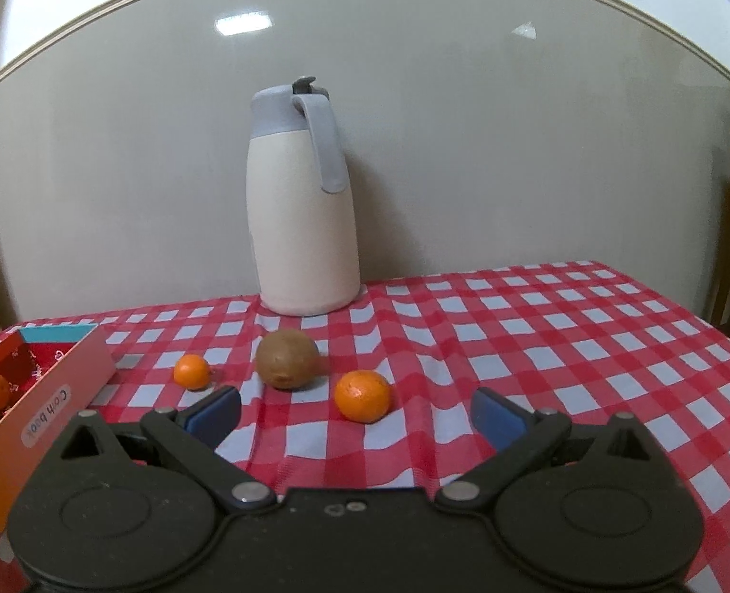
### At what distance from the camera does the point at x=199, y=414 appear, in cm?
About 9.6 centimeters from the camera.

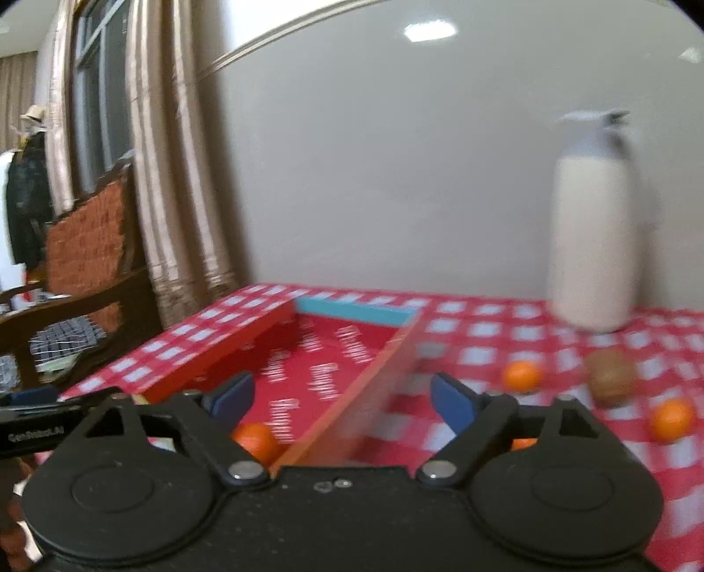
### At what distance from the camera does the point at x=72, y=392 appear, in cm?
About 32.3 centimeters from the camera.

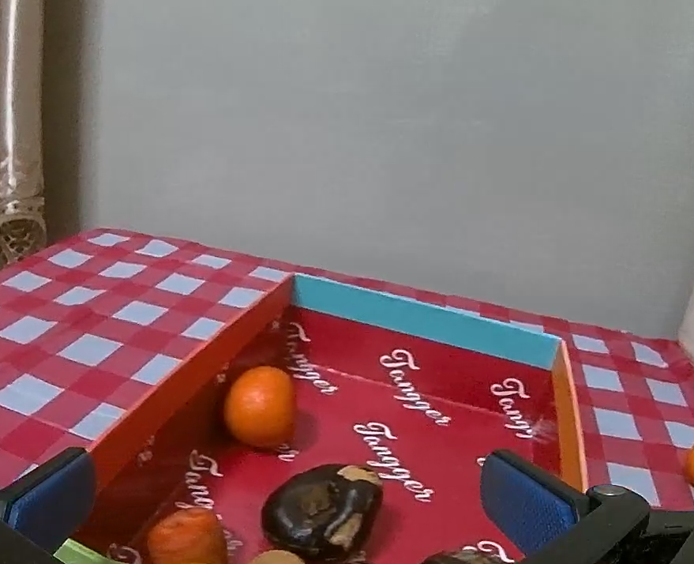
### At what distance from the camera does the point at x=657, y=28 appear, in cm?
About 43.8 centimeters from the camera.

